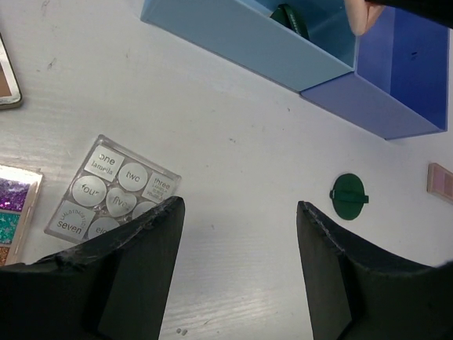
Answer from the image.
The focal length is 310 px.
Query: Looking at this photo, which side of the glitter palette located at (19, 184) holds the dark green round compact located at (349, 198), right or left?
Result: right
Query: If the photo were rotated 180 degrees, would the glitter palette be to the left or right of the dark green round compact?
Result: right
